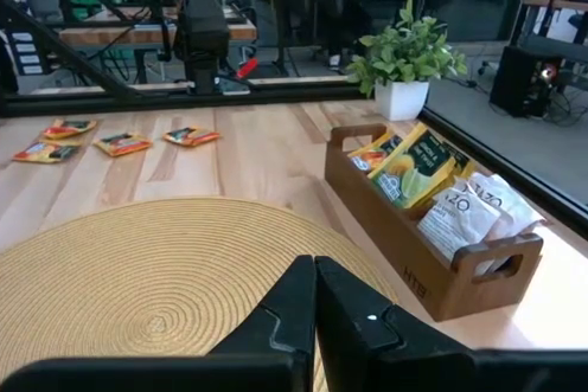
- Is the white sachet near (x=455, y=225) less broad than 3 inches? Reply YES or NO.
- YES
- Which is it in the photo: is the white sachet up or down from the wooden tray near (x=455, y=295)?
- up
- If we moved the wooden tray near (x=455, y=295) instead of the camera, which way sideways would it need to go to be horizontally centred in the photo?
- left
